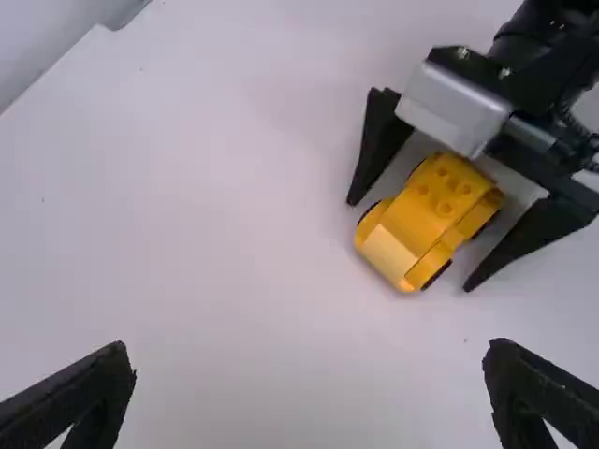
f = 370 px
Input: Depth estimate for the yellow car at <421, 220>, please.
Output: 20.8 cm
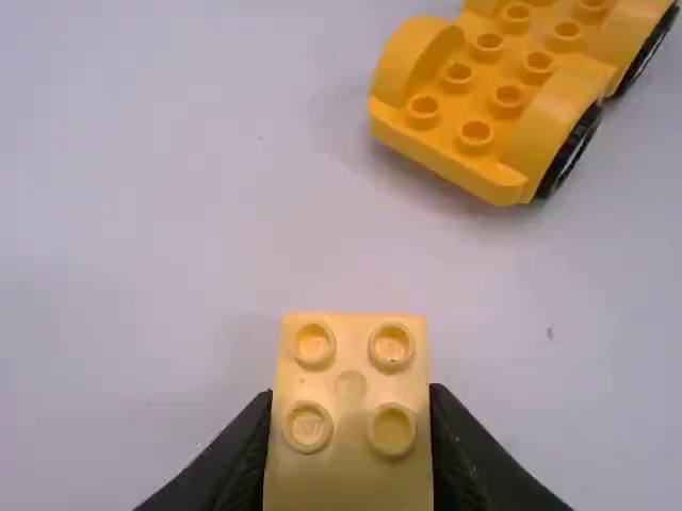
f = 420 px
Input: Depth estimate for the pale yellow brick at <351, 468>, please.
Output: 8.0 cm
